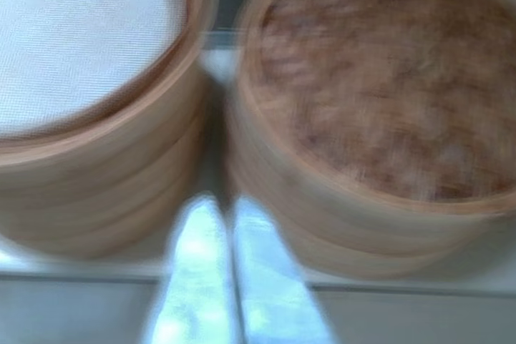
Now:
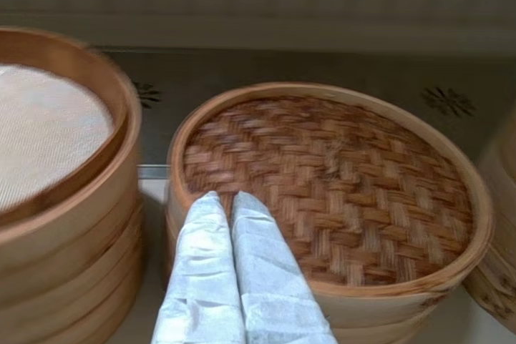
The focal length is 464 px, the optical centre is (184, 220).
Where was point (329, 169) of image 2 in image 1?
[418, 63]
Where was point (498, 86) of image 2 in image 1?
out of view
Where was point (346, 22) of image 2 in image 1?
out of view
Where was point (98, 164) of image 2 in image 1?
[164, 59]
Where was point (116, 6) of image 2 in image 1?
out of view
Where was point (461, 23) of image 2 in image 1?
out of view
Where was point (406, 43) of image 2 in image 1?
out of view
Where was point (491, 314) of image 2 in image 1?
out of view
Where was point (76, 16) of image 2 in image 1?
out of view
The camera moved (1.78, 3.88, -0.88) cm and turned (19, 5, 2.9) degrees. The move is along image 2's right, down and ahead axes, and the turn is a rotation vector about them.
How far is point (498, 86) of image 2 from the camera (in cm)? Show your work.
Same point in image 1: out of view, so can't triangulate
Depth ≈ 71.6 cm
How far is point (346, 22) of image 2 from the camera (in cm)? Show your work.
Same point in image 1: out of view, so can't triangulate
Depth ≈ 71.9 cm
